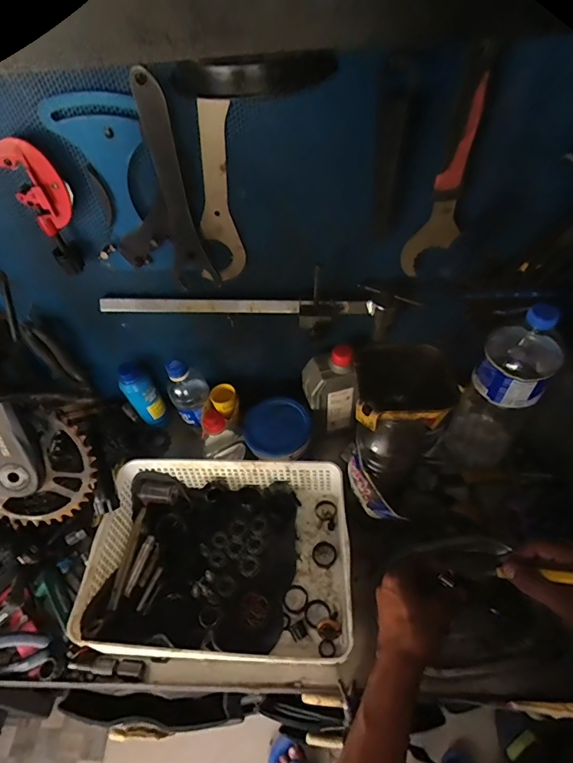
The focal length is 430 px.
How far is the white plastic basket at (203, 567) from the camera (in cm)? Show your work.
Edges: (86, 565), (351, 565)
Real size across the view ≈ 36.3 cm
Size in pixels = 351 - 86 = 265 px
Depth = focal length * real size / size in pixels = 430 * 36.3 / 265 = 58.9 cm
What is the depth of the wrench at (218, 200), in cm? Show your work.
Edges: (208, 98), (227, 281)
Real size across the view ≈ 21.0 cm
Size in pixels = sqrt((227 - 208)^2 + (281 - 98)^2) = 184 px
Depth = focal length * real size / size in pixels = 430 * 21.0 / 184 = 49.1 cm
